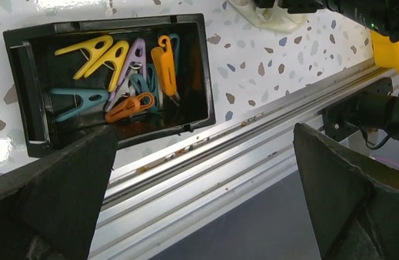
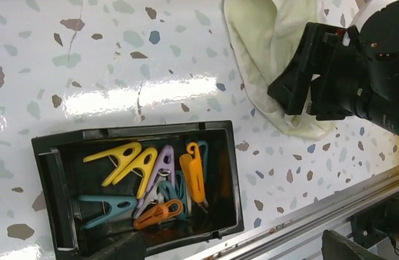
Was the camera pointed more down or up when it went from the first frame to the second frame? up
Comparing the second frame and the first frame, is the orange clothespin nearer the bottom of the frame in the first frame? no
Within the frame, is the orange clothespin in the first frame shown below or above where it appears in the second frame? above
